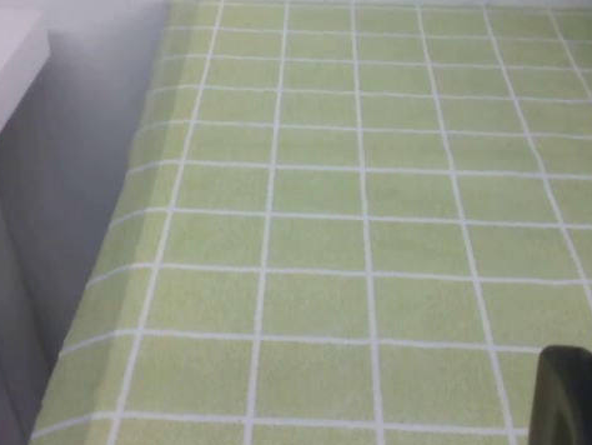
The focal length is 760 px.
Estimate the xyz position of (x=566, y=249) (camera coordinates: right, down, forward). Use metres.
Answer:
(0.130, 0.013, 0.365)

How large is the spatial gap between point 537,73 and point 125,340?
1.107 feet

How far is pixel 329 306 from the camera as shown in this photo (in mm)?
329

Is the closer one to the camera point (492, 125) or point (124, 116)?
point (492, 125)

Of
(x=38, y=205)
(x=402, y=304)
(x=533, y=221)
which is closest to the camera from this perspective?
(x=402, y=304)

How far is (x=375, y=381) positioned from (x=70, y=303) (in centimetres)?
57.5

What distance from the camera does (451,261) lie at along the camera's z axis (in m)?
0.355

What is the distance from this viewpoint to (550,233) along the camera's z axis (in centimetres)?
37.4

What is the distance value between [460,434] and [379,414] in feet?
0.099

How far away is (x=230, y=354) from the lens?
1.006 ft

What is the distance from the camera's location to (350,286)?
1.114 feet

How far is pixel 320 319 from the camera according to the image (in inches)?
12.72

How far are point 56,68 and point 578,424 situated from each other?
60.1cm

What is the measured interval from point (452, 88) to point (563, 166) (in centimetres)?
10.1

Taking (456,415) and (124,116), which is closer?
(456,415)

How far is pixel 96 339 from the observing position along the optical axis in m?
0.313

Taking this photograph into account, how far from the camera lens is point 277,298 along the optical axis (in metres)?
0.332

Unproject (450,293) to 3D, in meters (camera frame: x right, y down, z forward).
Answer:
(0.069, 0.031, 0.339)

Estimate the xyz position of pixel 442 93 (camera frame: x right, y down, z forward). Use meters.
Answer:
(0.094, -0.083, 0.483)

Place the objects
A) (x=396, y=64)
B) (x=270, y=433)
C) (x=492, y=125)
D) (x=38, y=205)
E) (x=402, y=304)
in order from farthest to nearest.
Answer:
(x=38, y=205) > (x=396, y=64) > (x=492, y=125) > (x=402, y=304) > (x=270, y=433)

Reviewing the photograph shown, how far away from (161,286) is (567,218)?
20.5 cm

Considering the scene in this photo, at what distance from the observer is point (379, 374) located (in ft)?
0.987

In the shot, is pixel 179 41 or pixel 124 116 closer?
pixel 179 41
